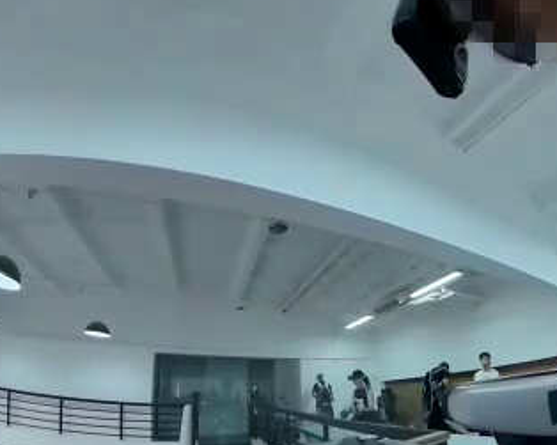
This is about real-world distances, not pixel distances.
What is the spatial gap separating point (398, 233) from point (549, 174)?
2743 mm

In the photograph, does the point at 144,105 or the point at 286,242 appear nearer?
the point at 144,105

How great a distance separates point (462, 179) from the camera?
81.31 inches

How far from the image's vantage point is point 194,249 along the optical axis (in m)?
4.866

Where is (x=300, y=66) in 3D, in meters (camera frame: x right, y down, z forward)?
(0.112, -1.166, 2.019)

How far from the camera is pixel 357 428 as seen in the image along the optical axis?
5.170 feet

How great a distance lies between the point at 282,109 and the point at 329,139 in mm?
331

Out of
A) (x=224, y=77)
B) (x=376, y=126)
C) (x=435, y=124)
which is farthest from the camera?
(x=435, y=124)

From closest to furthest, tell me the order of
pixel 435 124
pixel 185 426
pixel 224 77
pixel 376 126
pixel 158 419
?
pixel 224 77, pixel 376 126, pixel 435 124, pixel 185 426, pixel 158 419

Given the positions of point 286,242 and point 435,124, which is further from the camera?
point 286,242

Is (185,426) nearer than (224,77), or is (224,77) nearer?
(224,77)

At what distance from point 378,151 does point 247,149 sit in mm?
907

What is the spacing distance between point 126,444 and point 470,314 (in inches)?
311.36

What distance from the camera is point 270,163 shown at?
1417 millimetres

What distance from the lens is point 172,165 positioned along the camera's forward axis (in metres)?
1.245

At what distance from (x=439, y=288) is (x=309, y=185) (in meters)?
3.855

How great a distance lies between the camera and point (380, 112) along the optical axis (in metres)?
2.083

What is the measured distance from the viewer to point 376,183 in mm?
1611

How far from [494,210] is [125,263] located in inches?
229.94

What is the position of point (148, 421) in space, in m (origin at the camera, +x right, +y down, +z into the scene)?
(-3.159, 3.995, 4.843)

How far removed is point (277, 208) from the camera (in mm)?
1406

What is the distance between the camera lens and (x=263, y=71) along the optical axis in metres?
1.854

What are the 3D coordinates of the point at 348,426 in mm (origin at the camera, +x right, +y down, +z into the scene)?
(491, 1623, 1695)
